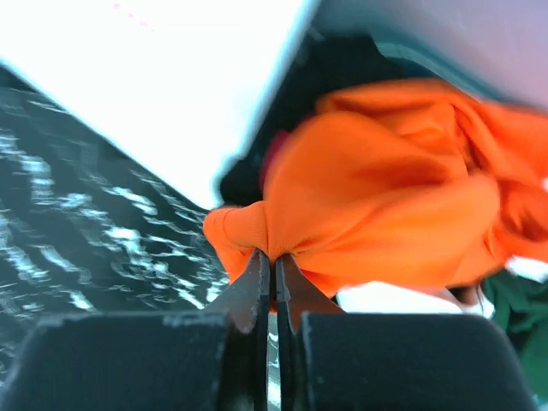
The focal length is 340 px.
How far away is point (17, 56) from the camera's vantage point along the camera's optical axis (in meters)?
0.355

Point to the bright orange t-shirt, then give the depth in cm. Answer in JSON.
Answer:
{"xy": [385, 206], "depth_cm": 17.2}

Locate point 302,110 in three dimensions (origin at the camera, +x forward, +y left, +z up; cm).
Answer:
(28.9, -2.2, 8.5)

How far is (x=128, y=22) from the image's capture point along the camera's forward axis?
0.841 feet

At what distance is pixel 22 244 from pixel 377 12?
0.515 metres

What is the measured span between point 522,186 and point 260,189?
20.9 centimetres

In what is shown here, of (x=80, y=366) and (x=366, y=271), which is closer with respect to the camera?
(x=80, y=366)

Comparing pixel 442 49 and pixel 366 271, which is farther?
pixel 442 49

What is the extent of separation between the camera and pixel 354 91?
0.857 feet

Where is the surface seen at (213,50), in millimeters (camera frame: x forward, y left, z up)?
(244, 47, 116)

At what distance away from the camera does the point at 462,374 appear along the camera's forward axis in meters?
0.030

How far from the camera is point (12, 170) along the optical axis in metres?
0.436

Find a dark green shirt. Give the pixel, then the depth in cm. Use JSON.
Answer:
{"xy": [518, 312], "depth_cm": 27.2}

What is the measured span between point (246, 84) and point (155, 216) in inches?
9.44

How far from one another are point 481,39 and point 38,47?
0.396 m

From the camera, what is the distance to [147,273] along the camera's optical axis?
44.1cm

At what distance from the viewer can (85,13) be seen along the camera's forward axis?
27.0cm

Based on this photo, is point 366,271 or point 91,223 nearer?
point 366,271

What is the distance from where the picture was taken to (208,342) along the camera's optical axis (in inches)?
1.30
